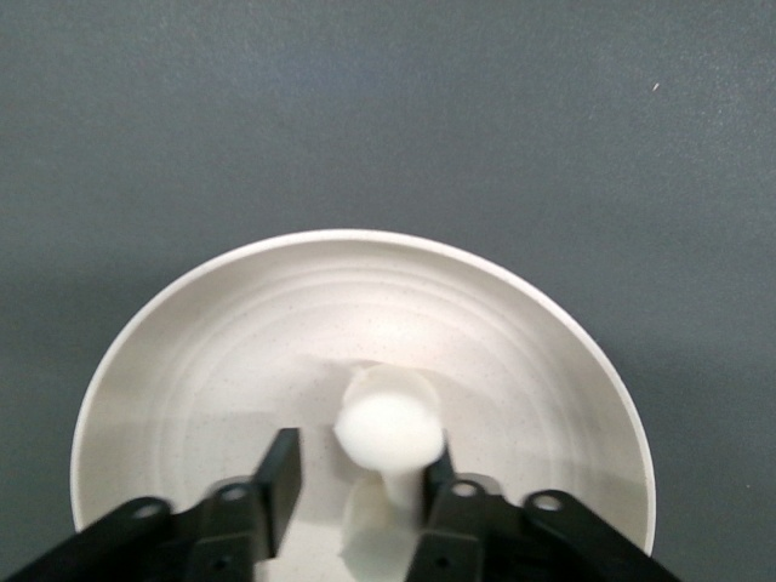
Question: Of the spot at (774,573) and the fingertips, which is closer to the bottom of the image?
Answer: the spot at (774,573)

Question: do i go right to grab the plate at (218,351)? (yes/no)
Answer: no

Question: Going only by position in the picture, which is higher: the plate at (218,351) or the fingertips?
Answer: the plate at (218,351)

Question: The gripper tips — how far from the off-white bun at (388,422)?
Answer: about 43 mm

